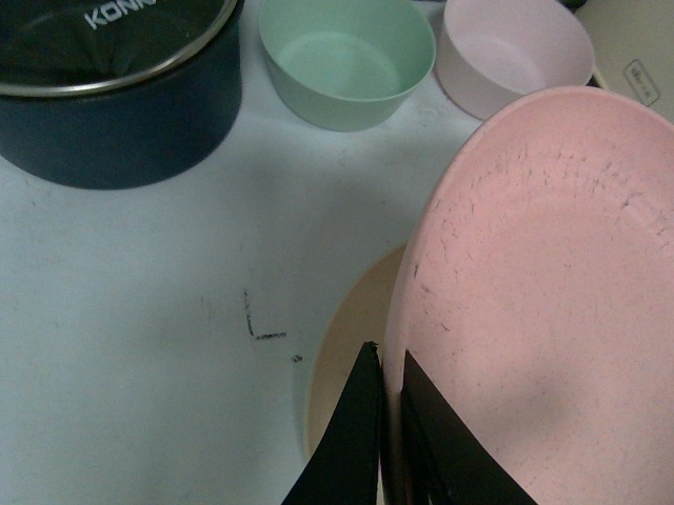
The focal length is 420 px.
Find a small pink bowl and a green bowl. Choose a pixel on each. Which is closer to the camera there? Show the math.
Small pink bowl: at (511, 46), depth ≈ 35.4 cm
Green bowl: at (349, 58), depth ≈ 32.1 cm
Depths: 32.1 < 35.4
Answer: green bowl
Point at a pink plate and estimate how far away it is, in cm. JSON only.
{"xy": [548, 274], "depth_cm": 15.1}
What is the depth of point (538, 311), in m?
0.144
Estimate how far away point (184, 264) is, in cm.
24.2
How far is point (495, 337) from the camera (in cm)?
13.4
